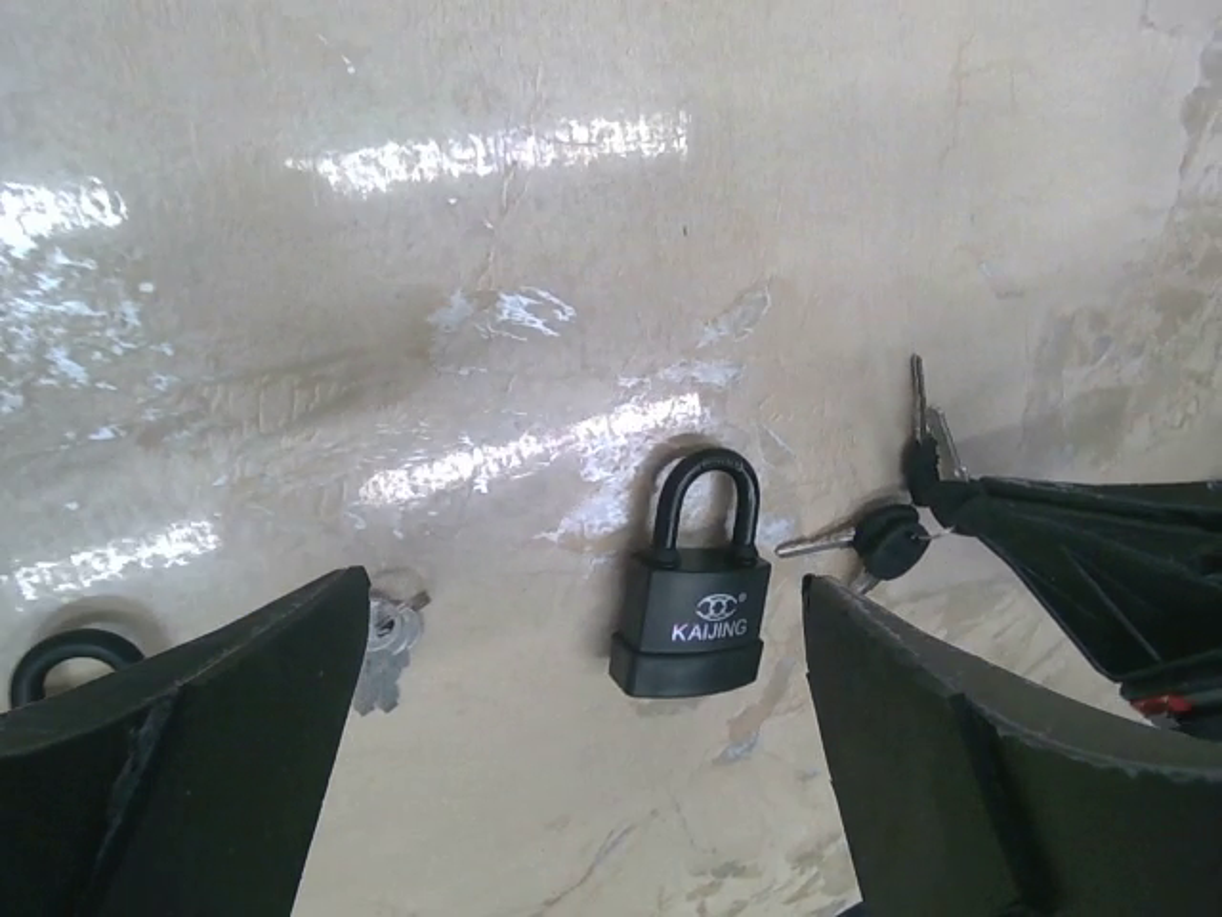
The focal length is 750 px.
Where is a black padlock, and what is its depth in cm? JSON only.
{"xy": [684, 640], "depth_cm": 26.2}
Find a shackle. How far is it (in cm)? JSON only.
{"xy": [694, 467], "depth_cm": 25.9}
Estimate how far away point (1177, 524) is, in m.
0.235
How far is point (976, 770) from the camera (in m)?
0.074
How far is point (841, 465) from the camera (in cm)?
30.2
